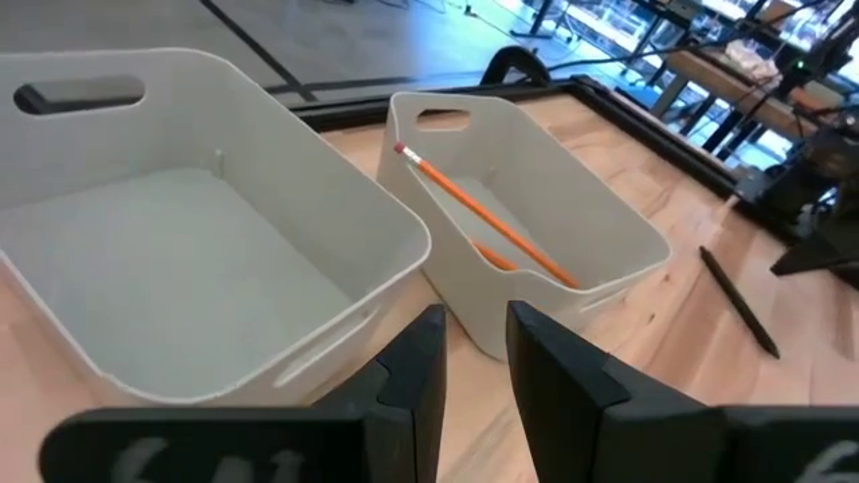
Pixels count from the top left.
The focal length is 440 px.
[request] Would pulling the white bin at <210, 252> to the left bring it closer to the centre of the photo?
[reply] no
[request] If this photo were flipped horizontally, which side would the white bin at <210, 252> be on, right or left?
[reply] right
